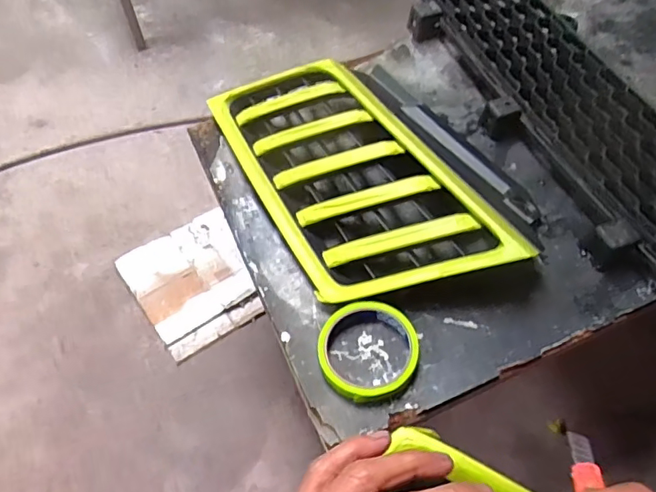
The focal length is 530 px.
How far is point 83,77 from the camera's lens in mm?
1371

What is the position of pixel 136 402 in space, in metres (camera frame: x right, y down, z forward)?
(-0.314, 0.257, 0.866)

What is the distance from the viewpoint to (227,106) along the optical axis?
67.6cm

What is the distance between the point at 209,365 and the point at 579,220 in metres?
0.628

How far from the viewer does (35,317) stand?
0.969 meters

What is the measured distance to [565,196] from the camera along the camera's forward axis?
23.06 inches

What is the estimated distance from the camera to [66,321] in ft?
3.159

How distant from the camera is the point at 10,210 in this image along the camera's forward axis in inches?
44.19

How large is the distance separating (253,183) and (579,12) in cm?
55.5

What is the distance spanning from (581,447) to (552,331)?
0.263 metres

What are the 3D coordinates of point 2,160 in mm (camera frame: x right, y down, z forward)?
(-737, -193, 1212)

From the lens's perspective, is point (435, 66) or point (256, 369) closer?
point (435, 66)

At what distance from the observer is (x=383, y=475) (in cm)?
24.6

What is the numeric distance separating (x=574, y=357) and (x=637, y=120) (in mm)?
337

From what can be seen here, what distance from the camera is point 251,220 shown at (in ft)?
1.965

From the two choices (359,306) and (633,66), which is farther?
(633,66)

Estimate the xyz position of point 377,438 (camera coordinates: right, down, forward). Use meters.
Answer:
(0.026, 0.100, 0.272)

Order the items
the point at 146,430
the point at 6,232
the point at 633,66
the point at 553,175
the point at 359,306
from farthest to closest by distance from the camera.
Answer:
the point at 6,232 > the point at 146,430 > the point at 633,66 > the point at 553,175 > the point at 359,306

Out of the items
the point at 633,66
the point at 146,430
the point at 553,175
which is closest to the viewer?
the point at 553,175

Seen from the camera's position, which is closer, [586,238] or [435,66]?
[586,238]

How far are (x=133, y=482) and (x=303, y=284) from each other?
0.482 m

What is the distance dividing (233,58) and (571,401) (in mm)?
1119

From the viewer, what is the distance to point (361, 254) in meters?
0.535
